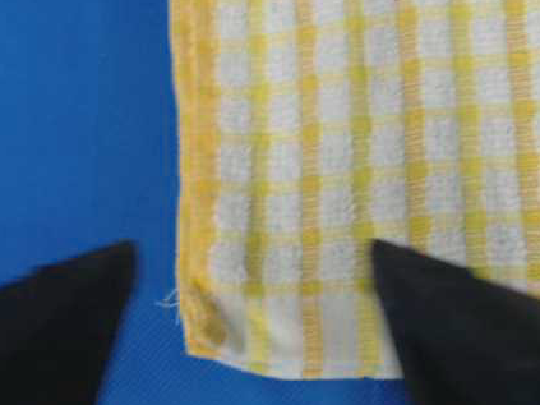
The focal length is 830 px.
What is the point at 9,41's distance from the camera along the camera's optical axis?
0.776ft

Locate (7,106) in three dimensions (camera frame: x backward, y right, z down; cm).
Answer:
(-23.4, -7.4, -2.7)

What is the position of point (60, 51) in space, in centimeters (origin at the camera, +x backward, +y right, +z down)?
(-23.3, -5.9, -4.2)

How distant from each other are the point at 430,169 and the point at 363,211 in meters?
0.019

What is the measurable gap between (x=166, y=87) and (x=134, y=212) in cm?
3.5

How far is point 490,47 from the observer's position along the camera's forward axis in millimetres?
207

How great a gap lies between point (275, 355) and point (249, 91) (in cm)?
6.8

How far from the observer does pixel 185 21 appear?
0.221 m

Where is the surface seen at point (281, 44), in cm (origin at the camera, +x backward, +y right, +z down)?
(-21.6, 0.3, -4.1)

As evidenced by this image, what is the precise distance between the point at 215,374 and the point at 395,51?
3.70 inches

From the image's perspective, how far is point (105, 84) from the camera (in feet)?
0.751

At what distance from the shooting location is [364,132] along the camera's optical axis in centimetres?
20.8

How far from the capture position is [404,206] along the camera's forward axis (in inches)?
8.02

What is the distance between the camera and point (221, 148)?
0.216 m

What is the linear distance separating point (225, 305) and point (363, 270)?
3.6 centimetres

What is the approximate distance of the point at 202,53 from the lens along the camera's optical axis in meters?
0.219

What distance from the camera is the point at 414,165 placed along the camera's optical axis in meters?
0.205

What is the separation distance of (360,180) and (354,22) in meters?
0.041
